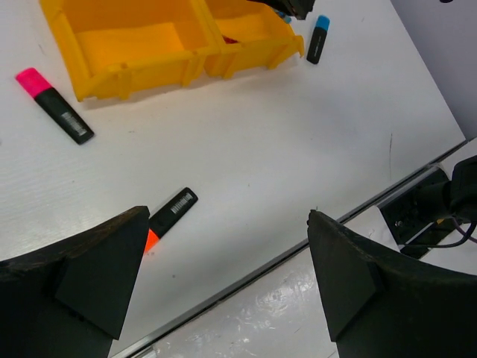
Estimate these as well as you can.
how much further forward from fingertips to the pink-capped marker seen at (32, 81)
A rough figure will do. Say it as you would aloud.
two hundred twenty-five millimetres
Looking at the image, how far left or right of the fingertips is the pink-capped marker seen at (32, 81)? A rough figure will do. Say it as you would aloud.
two hundred forty millimetres left
